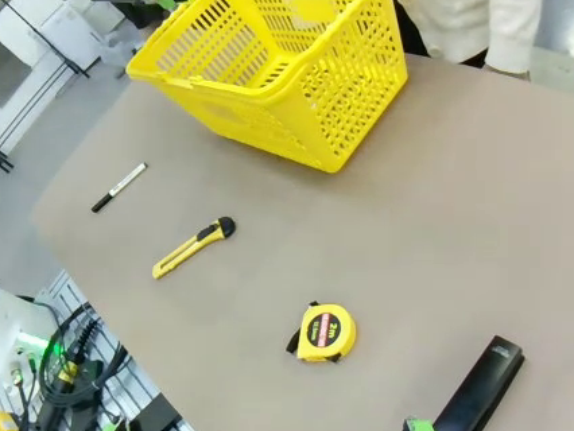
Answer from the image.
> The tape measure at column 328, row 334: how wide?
approx. 0.060 meters
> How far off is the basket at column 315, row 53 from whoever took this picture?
approx. 0.457 meters
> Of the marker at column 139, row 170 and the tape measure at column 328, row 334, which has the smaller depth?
the tape measure
